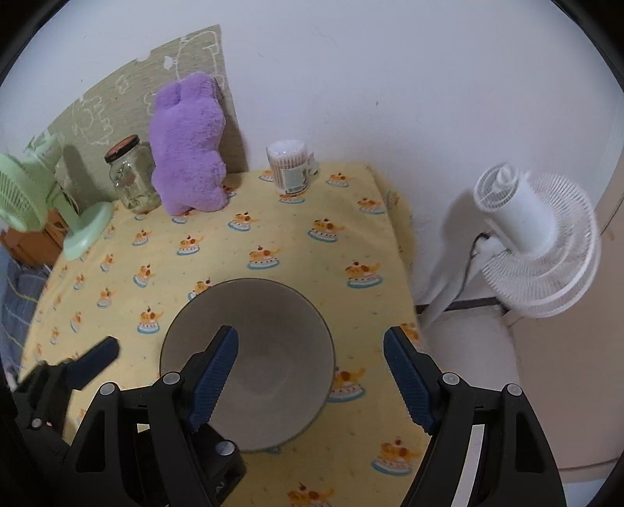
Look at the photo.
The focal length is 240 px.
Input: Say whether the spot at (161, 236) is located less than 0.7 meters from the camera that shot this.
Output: yes
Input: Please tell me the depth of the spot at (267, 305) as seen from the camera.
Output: 0.180 meters
